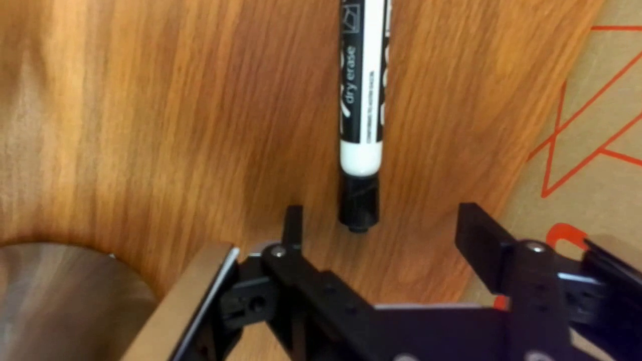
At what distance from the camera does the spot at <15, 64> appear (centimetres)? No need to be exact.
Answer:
13 cm
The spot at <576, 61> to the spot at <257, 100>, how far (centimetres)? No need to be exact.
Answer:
15 cm
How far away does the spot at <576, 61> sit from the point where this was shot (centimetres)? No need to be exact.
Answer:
17 cm
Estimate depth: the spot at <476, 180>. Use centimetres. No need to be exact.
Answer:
19 cm
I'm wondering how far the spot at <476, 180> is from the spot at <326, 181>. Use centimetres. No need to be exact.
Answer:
8 cm
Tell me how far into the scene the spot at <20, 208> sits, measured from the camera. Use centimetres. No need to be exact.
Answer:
14 cm
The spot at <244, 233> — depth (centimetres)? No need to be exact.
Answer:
17 cm
